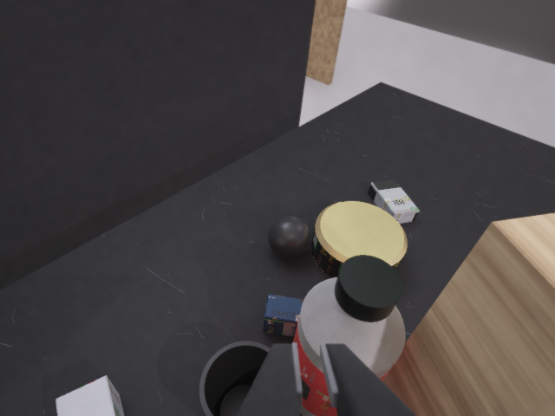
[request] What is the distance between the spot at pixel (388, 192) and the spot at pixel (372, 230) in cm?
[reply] 9
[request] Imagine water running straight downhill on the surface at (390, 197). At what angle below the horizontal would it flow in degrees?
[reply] 0
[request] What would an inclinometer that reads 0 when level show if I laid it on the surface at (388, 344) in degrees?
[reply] 58
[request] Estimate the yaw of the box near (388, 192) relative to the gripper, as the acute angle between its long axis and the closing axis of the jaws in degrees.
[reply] 74
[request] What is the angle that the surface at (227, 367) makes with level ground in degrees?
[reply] 81
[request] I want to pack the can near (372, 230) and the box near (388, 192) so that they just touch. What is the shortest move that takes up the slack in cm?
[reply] 2
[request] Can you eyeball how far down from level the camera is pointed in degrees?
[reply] 43
